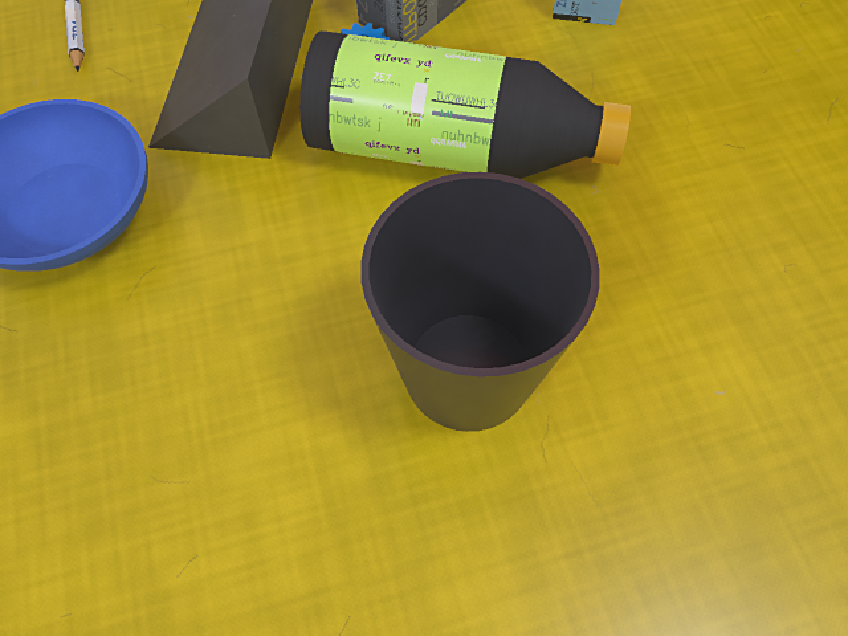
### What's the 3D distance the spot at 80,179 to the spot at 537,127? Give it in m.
0.240

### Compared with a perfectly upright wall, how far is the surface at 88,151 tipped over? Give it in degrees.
52

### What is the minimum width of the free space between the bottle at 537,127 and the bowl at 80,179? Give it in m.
0.078

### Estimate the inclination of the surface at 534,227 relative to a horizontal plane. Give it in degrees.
82

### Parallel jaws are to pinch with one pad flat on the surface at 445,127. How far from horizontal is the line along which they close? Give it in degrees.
31

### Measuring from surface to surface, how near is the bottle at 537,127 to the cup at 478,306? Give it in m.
0.064

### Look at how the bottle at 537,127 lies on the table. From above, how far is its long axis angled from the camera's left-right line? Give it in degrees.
11

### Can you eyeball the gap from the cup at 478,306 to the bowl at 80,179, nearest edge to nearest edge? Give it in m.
0.139

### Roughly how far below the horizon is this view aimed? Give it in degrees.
62

